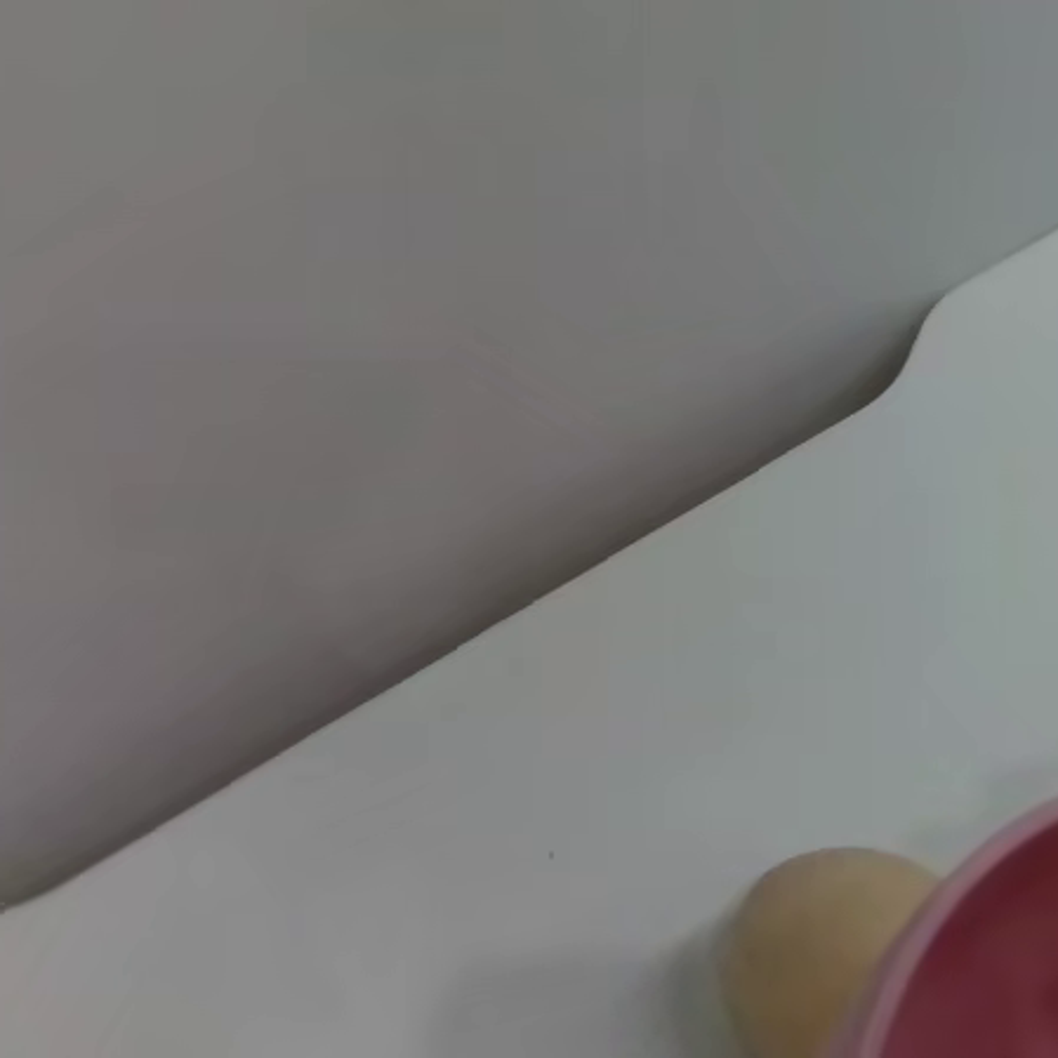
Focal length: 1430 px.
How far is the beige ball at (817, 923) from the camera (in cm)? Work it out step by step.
Physical span ~ 5.2 cm
Edge pixels: (742, 1039), (867, 848)
Span in the image = sqrt((867 - 742)**2 + (1039 - 848)**2) = 228 px
Distance from the camera = focal length * physical span / span in the image = 1430 * 5.2 / 228 = 32.6 cm
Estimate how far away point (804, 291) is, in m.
0.463
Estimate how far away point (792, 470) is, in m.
0.466
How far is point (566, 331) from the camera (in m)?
0.416
